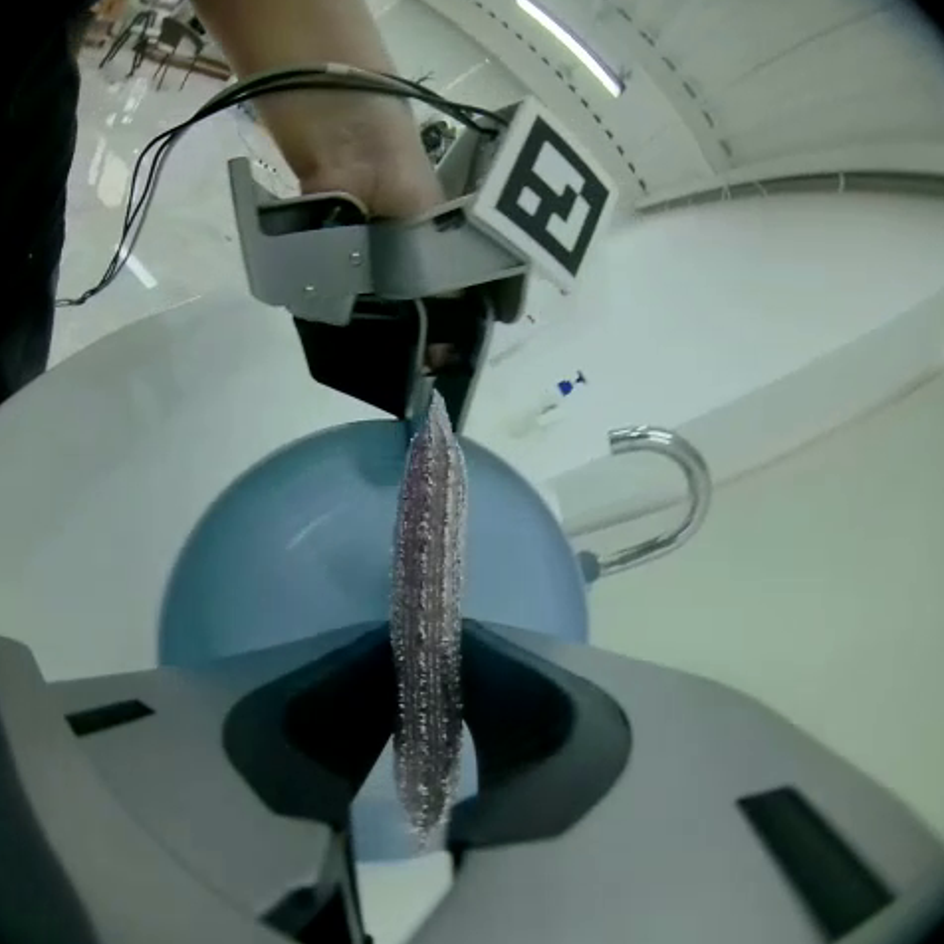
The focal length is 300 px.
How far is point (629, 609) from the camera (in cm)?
41.6
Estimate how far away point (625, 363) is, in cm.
66.0
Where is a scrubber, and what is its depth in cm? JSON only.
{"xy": [427, 617], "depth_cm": 8.5}
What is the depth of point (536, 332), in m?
1.304
